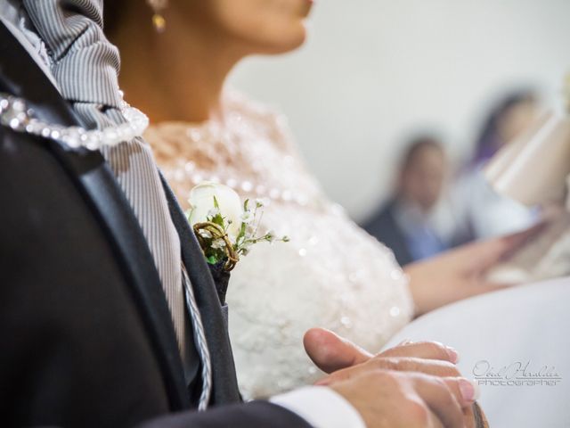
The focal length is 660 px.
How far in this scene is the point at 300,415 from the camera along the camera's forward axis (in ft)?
1.29

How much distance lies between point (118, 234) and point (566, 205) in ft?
2.75

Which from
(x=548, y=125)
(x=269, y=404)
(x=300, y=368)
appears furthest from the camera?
(x=548, y=125)

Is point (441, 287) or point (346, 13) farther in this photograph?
point (346, 13)

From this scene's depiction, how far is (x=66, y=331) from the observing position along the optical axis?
0.36 metres

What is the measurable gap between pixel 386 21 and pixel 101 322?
3167 millimetres

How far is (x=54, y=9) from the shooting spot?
0.46 metres

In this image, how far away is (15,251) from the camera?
14.3 inches

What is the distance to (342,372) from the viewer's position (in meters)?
0.49

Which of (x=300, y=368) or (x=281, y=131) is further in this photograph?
(x=281, y=131)

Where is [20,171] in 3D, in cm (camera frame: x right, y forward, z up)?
(-15, 39, 2)

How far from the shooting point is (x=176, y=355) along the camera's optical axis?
424mm

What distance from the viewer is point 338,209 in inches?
47.9

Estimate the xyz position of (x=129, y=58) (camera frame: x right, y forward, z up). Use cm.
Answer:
(-23, 99, 23)

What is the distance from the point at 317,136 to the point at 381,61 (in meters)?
0.54

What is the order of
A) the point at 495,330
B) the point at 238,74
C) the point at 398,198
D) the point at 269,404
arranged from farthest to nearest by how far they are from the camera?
1. the point at 398,198
2. the point at 238,74
3. the point at 495,330
4. the point at 269,404

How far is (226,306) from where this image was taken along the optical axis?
22.1 inches

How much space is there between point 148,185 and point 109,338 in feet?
0.38

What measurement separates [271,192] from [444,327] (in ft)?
1.42

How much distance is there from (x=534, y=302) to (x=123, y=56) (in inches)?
26.1

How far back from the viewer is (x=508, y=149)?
111cm

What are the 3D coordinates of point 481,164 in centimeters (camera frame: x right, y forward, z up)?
(100, 335, 25)

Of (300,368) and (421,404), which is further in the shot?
(300,368)
